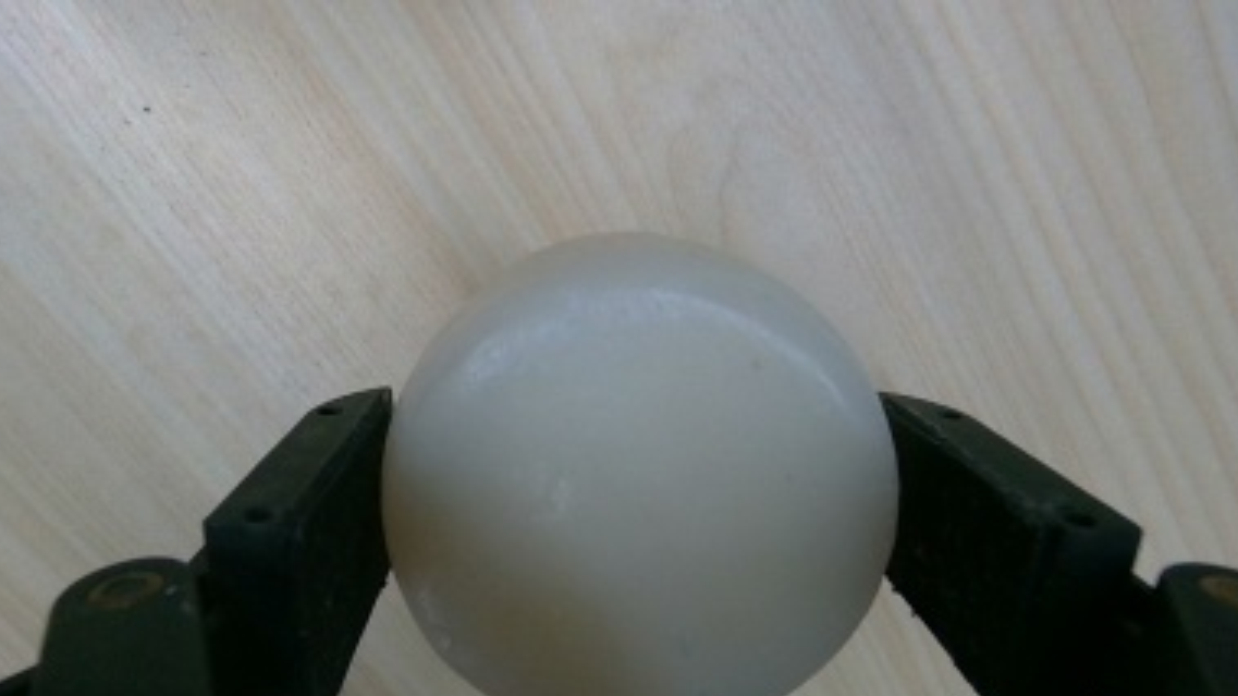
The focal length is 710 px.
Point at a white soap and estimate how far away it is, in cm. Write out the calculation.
Position in the image: (638, 501)
Edge pixels: (387, 485), (896, 485)
Size in the image = 896 - 387 = 509 px
True size ≈ 5.8 cm
Distance from the camera = focal length · true size / size in the image = 710 · 5.8 / 509 = 8.1 cm
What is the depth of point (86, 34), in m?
0.142
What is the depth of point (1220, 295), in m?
0.180
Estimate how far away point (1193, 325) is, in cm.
18.2
